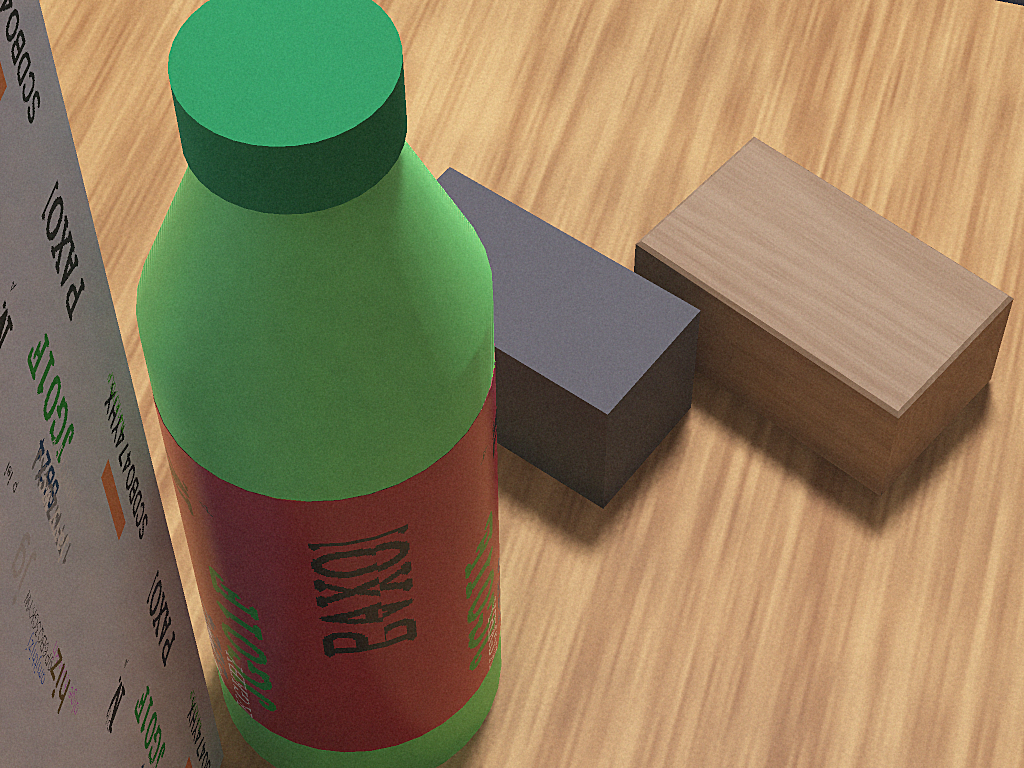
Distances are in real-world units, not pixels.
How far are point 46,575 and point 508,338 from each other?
0.484ft

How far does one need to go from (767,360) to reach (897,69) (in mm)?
103

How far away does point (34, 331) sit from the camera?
0.269 meters

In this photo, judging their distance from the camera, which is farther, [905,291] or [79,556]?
[905,291]

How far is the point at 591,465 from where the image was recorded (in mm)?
427

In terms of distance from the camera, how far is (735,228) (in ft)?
1.446

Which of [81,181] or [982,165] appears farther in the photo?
[982,165]

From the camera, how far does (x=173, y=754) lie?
1.210ft

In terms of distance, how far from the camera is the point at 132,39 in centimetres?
51.0

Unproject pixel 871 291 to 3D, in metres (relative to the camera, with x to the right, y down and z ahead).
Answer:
(0.069, -0.018, 0.431)

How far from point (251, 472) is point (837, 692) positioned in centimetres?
13.9

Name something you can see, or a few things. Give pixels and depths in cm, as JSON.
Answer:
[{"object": "bottle", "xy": [326, 392], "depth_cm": 30.8}]

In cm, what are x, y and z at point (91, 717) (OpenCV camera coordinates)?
(-6.0, 4.7, 31.9)

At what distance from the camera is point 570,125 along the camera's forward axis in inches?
19.46

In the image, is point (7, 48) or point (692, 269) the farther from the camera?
point (692, 269)

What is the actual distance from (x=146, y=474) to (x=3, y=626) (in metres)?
0.054

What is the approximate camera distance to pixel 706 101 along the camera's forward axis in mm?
498

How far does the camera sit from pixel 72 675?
307mm
